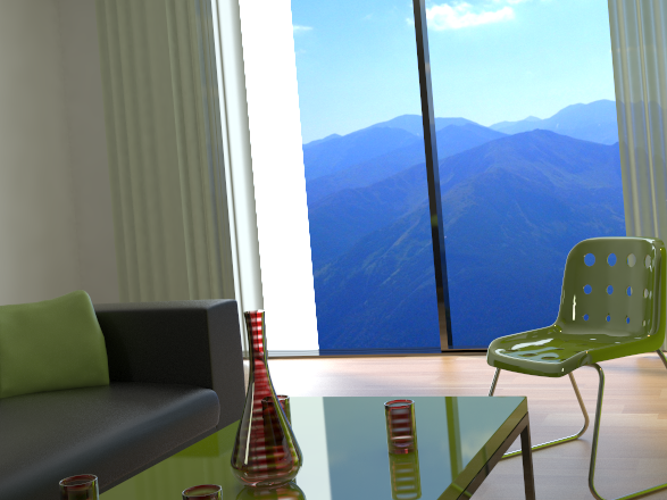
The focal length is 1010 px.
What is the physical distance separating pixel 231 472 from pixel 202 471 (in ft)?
0.69

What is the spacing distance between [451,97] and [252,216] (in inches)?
247

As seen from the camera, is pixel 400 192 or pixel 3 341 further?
pixel 400 192

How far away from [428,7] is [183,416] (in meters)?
9.14

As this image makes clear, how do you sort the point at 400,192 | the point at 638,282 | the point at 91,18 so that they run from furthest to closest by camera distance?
the point at 400,192, the point at 91,18, the point at 638,282

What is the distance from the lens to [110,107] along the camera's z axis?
6.35 meters

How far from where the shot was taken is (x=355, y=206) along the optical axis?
1193cm

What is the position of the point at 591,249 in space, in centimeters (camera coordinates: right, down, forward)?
(92, 0, 358)

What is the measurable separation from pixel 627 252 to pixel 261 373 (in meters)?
1.65

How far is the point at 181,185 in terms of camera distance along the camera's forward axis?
6.17 m

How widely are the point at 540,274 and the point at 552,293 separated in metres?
0.26

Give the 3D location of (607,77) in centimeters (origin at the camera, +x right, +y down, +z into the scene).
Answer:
(311, -195, 1124)

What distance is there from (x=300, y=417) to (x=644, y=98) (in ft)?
9.84

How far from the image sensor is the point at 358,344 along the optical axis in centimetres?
1202

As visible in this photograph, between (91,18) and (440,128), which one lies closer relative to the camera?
(91,18)

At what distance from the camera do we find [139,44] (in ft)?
20.3

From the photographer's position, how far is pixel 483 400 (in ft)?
9.88

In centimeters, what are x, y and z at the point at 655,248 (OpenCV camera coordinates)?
(106, -1, 329)

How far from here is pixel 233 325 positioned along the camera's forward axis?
3.83 metres

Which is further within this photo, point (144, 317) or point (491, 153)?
point (491, 153)

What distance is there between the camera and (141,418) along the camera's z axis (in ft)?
10.6

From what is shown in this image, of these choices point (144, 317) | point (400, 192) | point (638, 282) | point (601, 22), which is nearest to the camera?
point (638, 282)

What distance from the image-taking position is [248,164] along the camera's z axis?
5984mm
